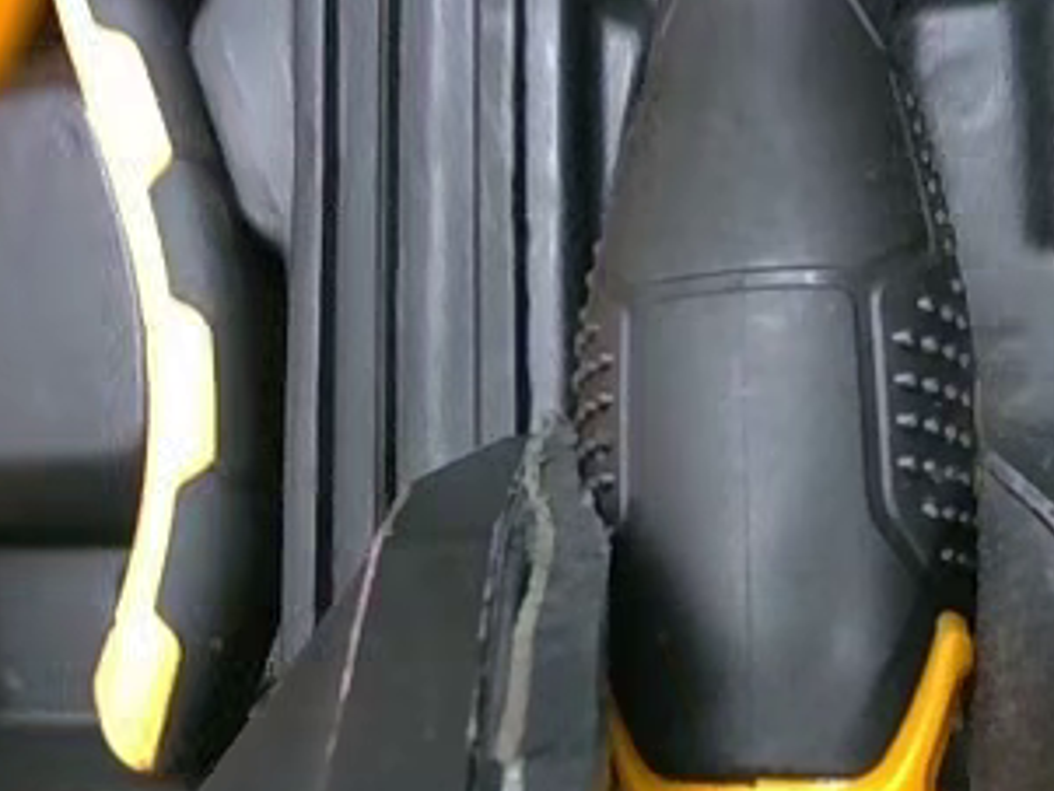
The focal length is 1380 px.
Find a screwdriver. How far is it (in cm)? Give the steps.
Location: (772, 68)
Edges: (591, 282), (954, 252)
Size in pixels = √((954 - 591)² + (282 - 252)²) = 364 px
True size ≈ 2.5 cm
Depth = focal length · true size / size in pixels = 1380 · 2.5 / 364 = 9.5 cm
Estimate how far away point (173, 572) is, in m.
0.119
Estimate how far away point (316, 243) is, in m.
0.123
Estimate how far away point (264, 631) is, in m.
0.122
